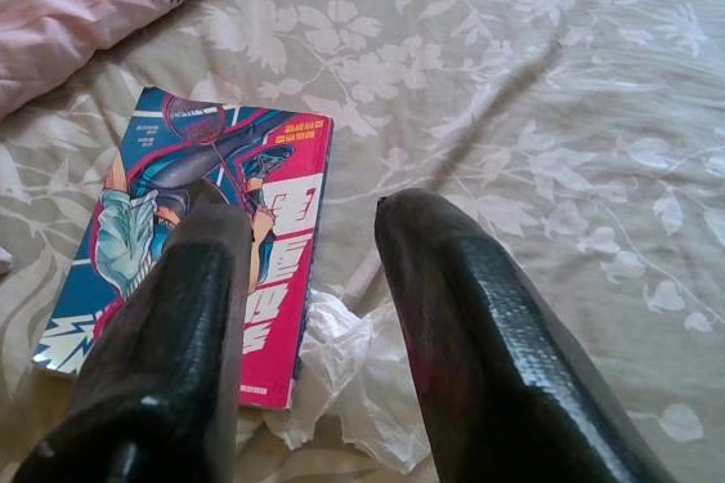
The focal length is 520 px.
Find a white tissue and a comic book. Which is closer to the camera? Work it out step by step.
White tissue: at (354, 376), depth ≈ 29.8 cm
Comic book: at (188, 153), depth ≈ 37.6 cm
Comparison: 29.8 < 37.6
Answer: white tissue
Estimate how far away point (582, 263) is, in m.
0.350
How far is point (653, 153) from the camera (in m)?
0.397
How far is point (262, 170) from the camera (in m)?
0.370
